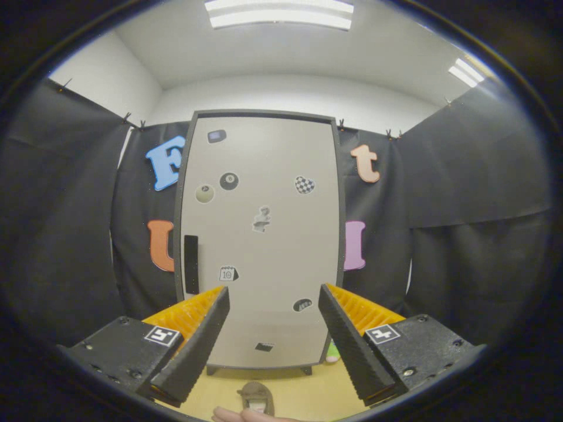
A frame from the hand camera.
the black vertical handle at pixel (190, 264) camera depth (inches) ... 14
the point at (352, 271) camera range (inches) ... 40
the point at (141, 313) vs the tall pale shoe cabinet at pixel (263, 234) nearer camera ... tall pale shoe cabinet at pixel (263, 234)
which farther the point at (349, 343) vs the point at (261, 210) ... point at (261, 210)
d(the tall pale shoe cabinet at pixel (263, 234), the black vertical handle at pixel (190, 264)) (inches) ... 7
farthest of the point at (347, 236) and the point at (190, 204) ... point at (347, 236)
